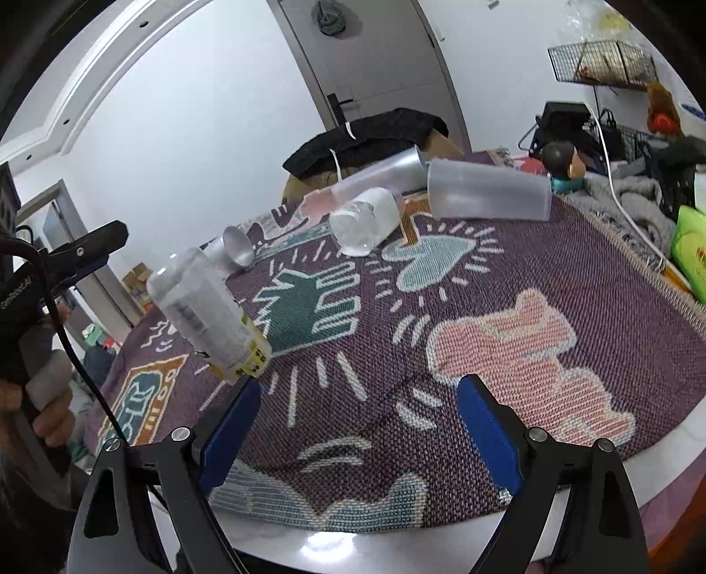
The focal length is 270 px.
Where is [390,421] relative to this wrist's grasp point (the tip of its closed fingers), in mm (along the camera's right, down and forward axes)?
(20, 39, 35)

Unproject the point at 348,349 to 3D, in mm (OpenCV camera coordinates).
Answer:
(-7, 38, 225)

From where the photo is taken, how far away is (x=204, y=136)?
1413 mm

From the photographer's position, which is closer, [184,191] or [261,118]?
[261,118]

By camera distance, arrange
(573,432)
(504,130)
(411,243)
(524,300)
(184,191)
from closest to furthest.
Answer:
(573,432)
(524,300)
(411,243)
(504,130)
(184,191)

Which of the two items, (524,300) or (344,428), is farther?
(524,300)

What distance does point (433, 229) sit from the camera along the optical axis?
33.2cm

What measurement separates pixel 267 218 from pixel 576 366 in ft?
2.041

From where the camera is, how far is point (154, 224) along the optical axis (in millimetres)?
1795

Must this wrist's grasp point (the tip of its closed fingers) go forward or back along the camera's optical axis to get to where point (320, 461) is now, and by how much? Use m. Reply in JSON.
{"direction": "forward", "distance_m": 0.027}

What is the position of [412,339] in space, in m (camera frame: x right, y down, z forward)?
(0.042, 0.027, 0.202)

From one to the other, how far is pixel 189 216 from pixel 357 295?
212.3cm

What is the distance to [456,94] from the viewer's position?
49.90 inches

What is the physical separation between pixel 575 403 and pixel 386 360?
0.141 metres

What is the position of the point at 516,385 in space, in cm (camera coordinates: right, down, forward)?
(10.0, 5.1, 14.4)

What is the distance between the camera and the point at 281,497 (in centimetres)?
13.9

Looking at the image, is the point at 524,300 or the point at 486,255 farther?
the point at 486,255

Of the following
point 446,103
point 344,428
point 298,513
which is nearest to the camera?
point 298,513

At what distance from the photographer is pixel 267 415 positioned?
0.199 m

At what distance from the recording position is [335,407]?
187 millimetres

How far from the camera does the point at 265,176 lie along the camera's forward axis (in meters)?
1.648

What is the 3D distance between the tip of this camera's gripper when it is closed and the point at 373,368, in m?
0.076

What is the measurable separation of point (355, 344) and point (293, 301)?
4.85 inches

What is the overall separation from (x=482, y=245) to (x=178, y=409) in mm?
380

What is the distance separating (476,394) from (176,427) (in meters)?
0.282

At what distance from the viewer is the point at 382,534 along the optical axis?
109 millimetres

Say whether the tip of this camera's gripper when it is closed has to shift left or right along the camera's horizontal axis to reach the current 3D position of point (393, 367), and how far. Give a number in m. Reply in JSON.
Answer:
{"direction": "right", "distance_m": 0.026}
